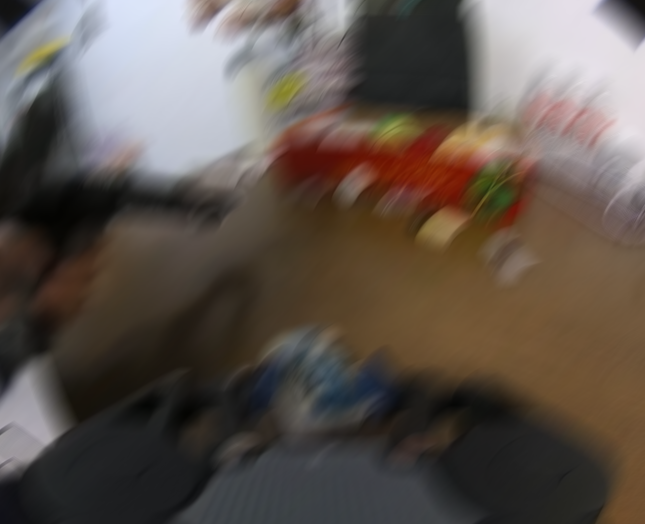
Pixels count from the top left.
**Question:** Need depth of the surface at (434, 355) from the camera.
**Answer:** around 182 mm

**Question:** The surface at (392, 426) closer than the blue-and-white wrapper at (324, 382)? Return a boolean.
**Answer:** false

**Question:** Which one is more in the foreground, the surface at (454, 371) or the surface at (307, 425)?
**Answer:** the surface at (307, 425)

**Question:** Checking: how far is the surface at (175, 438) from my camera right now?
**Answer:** around 55 mm

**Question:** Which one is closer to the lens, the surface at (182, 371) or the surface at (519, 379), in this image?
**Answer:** the surface at (519, 379)

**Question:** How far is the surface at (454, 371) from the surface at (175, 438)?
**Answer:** around 164 mm

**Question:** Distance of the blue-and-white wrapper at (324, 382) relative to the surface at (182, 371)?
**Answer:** around 121 mm

